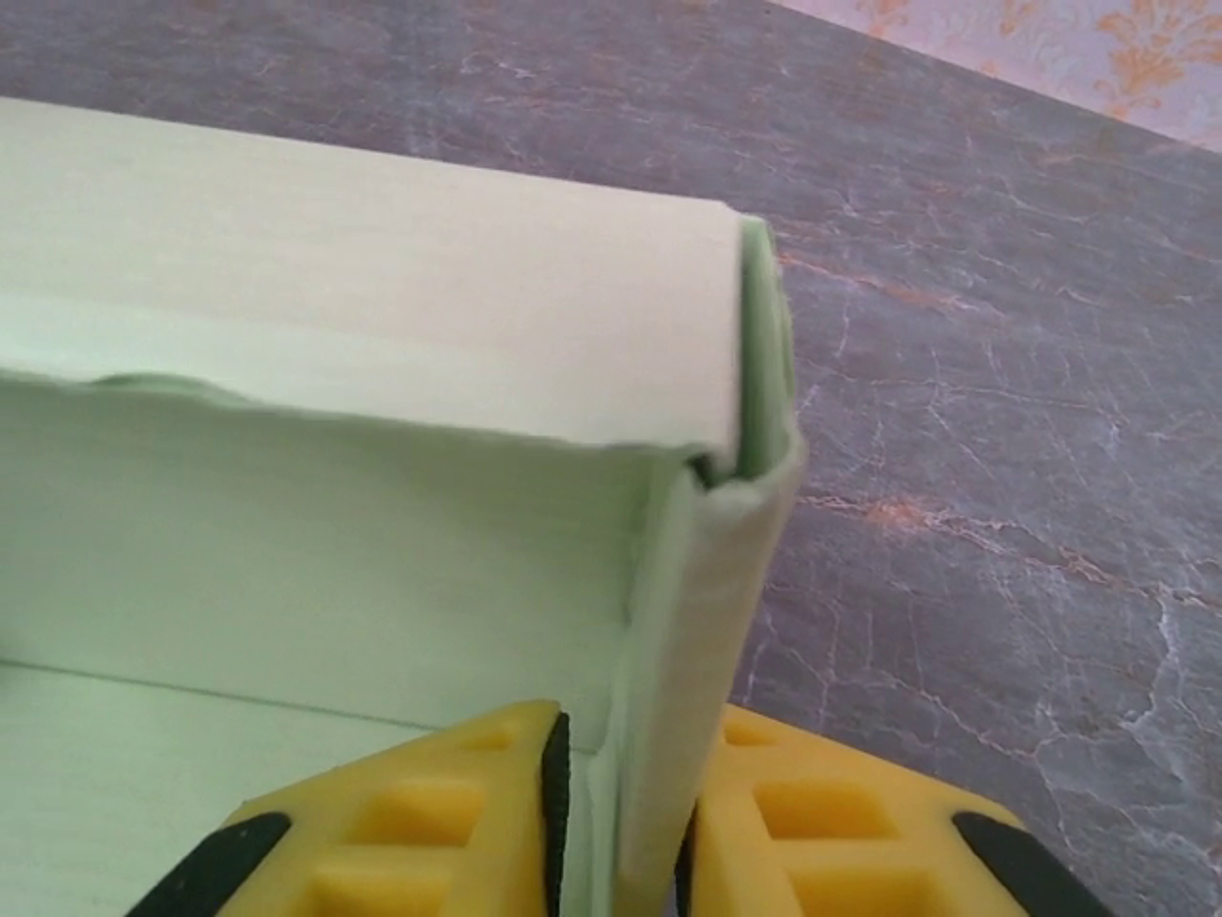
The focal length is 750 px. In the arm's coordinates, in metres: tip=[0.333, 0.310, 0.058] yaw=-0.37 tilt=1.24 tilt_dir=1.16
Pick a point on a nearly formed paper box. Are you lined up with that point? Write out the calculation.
Nearly formed paper box: at (270, 606)
Spot straight below the gripper: (621, 733)
Gap right in the image: about -0.050 m
Gap up in the image: about 0.017 m
Image right, in the arm's axes = (cos(yaw), sin(yaw)) = (cos(-0.37), sin(-0.37)) = (0.932, -0.362)
Image up, in the arm's axes = (-sin(yaw), cos(yaw)) = (0.362, 0.932)
Move = gap right * image right + gap up * image up = -0.050 * (0.932, -0.362) + 0.017 * (0.362, 0.932) = (-0.040, 0.034) m
New position = tip + move = (0.333, 0.310) + (-0.040, 0.034) = (0.293, 0.344) m
Distance to move = sqrt((-0.040)^2 + 0.034^2) = 0.052 m
Lined up (within 0.02 m)? 0.052 >= 0.02, so no
